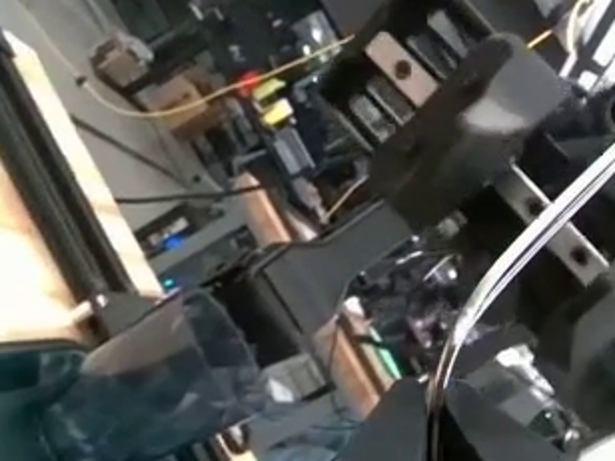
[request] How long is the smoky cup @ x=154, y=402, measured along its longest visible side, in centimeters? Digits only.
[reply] 12.9
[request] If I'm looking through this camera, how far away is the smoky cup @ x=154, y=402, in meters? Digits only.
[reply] 0.361
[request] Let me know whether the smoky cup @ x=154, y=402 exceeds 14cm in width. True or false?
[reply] False.
